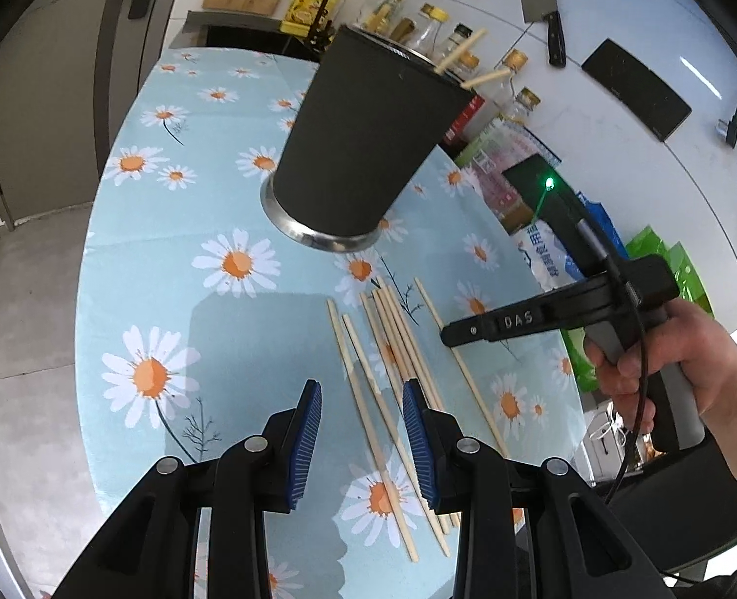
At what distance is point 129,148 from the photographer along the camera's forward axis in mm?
198

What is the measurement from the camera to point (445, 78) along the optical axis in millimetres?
136

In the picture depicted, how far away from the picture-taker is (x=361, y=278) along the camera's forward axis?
24.5 cm

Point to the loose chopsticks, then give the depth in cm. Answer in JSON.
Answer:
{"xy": [400, 352], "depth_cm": 22.2}

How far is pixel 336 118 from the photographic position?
165 millimetres

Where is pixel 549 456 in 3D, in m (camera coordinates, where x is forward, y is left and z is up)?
(0.242, -0.190, -0.161)

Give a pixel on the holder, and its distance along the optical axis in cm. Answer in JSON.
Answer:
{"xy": [363, 148], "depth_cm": 17.7}

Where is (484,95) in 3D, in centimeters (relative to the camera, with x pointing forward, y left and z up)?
(38.3, -18.8, 33.5)

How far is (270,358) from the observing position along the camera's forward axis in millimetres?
175

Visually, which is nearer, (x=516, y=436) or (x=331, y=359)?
(x=331, y=359)

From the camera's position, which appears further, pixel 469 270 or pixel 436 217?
pixel 436 217

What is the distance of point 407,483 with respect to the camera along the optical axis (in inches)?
6.68

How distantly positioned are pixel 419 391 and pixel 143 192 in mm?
251

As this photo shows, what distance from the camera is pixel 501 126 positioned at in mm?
361

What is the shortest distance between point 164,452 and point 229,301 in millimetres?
103

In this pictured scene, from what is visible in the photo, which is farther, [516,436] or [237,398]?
[516,436]

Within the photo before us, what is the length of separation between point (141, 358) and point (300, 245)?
0.478ft

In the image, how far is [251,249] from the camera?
21.0 cm

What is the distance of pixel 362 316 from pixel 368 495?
0.415ft
